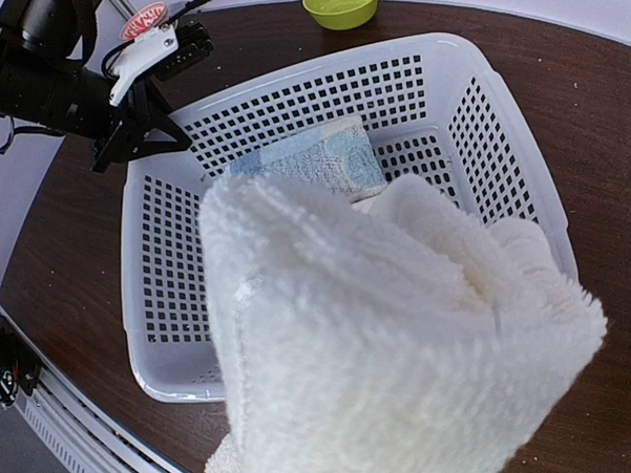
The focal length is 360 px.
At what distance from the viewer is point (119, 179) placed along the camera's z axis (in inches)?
19.59

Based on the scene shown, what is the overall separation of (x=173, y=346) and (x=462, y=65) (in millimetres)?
362

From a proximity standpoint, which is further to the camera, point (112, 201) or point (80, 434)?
point (112, 201)

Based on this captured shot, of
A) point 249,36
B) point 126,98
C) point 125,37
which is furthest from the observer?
point 125,37

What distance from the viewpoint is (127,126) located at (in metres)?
0.25

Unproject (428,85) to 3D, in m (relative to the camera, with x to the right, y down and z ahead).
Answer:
(0.109, -0.146, 0.311)

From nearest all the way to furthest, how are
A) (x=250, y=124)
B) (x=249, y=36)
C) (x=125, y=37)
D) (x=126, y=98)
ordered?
1. (x=126, y=98)
2. (x=250, y=124)
3. (x=249, y=36)
4. (x=125, y=37)

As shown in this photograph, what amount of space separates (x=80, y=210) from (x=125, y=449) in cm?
38.1

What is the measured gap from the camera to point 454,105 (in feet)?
1.03

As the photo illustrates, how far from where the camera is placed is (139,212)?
1.011ft

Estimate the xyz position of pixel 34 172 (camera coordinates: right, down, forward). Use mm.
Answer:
(-596, -137, 584)

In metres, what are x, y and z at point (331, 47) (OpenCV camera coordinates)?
(0.022, -0.272, 0.464)

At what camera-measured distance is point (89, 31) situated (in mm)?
194

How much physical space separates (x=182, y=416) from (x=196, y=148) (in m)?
0.29

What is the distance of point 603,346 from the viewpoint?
0.814ft

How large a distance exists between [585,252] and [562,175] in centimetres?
8.7

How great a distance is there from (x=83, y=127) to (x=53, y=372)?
399 mm

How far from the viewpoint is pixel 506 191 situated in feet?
0.81

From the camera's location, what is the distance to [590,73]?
1.118 ft

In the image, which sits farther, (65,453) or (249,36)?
(249,36)

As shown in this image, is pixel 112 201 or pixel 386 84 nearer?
pixel 386 84

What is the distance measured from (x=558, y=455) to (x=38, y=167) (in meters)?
0.95

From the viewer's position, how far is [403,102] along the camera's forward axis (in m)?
0.33
